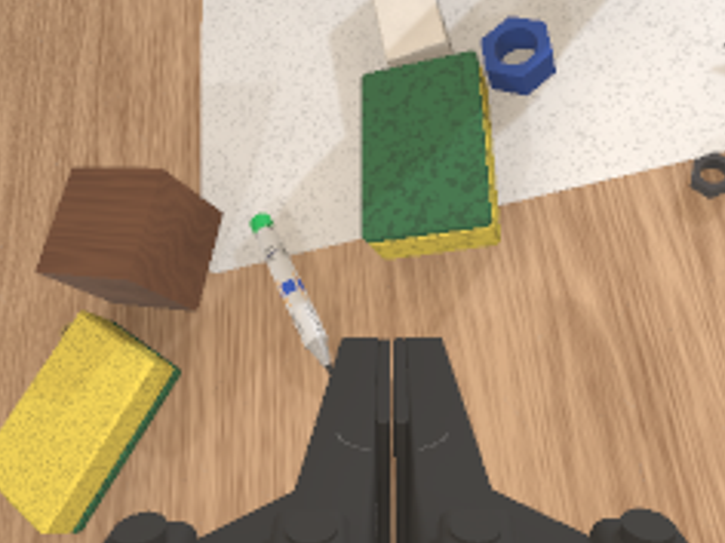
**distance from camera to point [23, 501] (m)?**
Roughly 0.324 metres from the viewpoint.

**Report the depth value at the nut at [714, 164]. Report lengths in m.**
Somewhere near 0.280 metres.

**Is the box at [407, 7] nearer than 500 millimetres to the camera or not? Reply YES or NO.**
YES

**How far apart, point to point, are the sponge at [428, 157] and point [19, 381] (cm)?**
Looks like 25.4 centimetres.

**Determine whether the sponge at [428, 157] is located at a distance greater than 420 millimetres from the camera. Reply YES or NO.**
NO

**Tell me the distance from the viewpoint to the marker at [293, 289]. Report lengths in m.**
About 0.326 metres.

